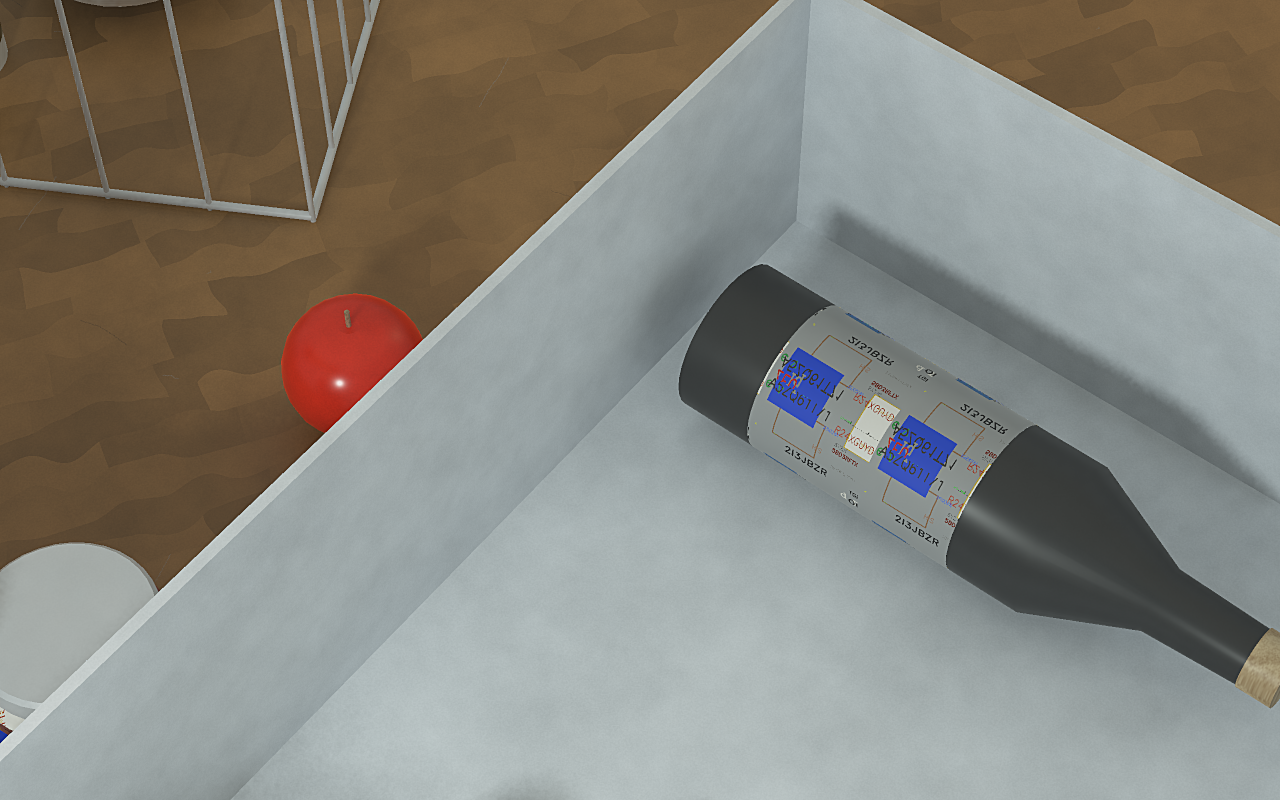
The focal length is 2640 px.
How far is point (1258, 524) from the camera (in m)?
1.224
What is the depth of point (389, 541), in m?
1.139
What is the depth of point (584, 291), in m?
1.170
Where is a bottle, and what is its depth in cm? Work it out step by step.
Location: (954, 474)
Opposite edges: (953, 572), (1040, 427)
Size in pixels = sqrt((1040 - 953)^2 + (572 - 427)^2) = 169 px
True size: about 7.5 cm
Distance = focal length * true size / size in pixels = 2640 * 7.5 / 169 = 117.2 cm
